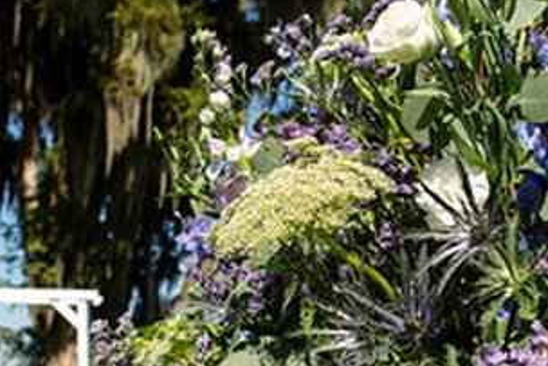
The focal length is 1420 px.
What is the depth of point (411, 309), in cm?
131.3
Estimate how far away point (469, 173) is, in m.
1.292
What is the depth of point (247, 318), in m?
1.458
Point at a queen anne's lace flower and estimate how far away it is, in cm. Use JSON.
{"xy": [298, 202], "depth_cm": 125.0}
